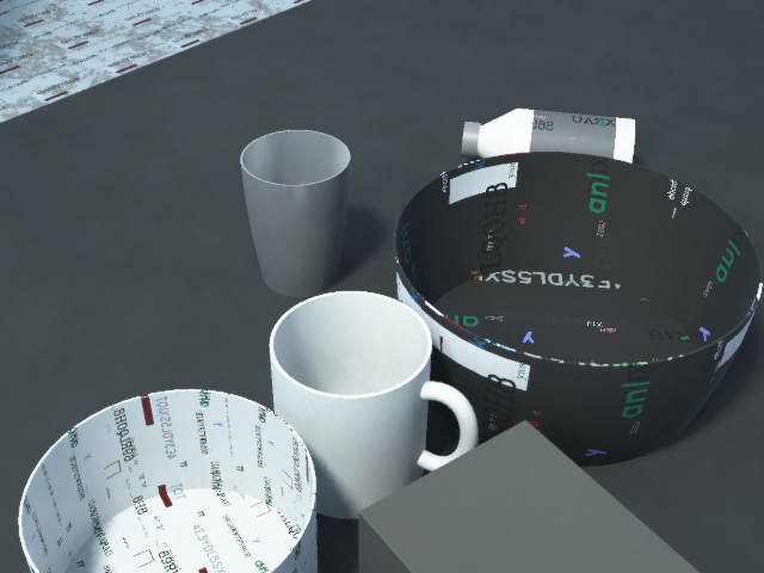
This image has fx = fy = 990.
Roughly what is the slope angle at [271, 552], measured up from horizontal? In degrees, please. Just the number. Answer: 0
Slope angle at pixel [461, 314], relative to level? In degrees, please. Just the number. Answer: 0
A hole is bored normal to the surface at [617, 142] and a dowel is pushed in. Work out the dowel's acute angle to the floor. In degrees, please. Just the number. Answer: 48
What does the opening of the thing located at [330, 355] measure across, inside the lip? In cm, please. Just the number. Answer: 8.4
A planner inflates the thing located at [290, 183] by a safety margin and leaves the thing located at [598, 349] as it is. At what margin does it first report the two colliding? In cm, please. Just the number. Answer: 5.1
